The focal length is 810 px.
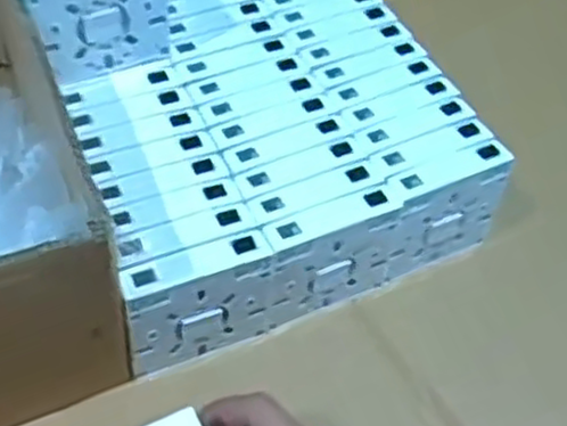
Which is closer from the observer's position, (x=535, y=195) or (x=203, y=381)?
(x=203, y=381)

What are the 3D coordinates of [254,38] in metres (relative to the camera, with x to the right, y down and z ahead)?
(-0.021, -0.124, 0.572)

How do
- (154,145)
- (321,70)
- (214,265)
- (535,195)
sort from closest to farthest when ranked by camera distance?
(214,265) → (154,145) → (321,70) → (535,195)

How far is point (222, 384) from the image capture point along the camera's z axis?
18.67 inches

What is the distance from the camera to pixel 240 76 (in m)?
0.543

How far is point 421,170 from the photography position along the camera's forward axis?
500 mm

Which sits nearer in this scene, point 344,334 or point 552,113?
point 344,334

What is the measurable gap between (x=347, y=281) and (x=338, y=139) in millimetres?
91

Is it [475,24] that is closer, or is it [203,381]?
[203,381]

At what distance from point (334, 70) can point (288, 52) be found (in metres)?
0.035

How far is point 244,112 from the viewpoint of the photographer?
521mm

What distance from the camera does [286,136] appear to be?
51.1cm

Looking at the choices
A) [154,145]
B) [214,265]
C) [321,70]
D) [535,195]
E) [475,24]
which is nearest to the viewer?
[214,265]

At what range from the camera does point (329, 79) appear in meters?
0.548

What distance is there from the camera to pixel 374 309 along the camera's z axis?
540mm

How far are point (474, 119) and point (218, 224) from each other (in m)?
0.188

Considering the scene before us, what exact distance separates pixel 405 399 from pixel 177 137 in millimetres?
215

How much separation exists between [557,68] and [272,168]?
2.108 ft

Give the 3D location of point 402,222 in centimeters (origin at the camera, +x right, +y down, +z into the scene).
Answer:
(7.4, 0.6, 50.2)

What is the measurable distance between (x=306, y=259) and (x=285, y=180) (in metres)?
0.049

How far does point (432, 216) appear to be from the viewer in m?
0.518

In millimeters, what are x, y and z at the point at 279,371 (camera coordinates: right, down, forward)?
(-2, 98, 496)

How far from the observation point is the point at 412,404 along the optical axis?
49.3 centimetres
